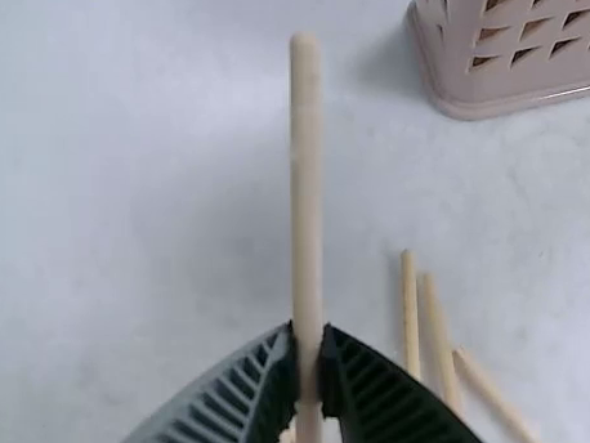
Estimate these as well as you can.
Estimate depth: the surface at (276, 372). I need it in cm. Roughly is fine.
Approximately 11cm.
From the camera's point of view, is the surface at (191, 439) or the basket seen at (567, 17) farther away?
I'd go with the basket seen at (567, 17).
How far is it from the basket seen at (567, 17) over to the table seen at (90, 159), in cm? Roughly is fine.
Around 18cm, point to point.
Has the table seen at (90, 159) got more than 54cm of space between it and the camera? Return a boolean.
False
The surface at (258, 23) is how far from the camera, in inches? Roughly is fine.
Its depth is about 10in.
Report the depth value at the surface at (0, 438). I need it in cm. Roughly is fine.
The camera is 20cm from the surface at (0, 438).
